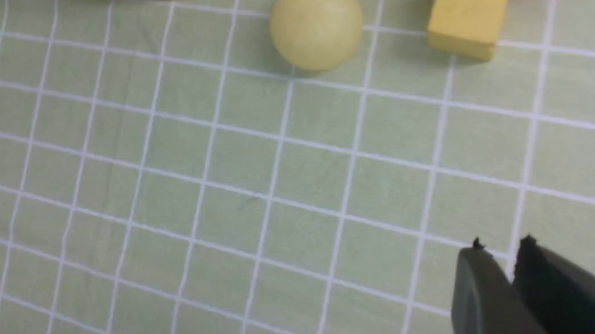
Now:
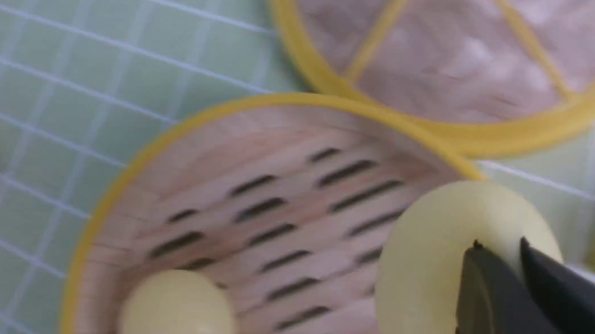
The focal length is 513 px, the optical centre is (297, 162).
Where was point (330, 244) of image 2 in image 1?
out of view
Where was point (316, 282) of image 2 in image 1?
out of view
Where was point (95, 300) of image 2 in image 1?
out of view
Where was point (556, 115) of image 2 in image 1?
out of view
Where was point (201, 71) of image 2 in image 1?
out of view
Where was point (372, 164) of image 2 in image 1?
out of view
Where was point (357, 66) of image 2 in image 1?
out of view
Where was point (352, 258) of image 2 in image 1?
out of view
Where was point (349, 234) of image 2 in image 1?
out of view
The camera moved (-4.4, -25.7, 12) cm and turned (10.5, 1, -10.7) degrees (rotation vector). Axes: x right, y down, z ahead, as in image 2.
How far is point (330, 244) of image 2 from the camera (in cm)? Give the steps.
In image 1: out of view, so can't triangulate
Depth by eye ≈ 26.2 cm
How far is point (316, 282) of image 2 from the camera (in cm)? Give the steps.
In image 1: out of view, so can't triangulate
Depth by eye ≈ 25.8 cm
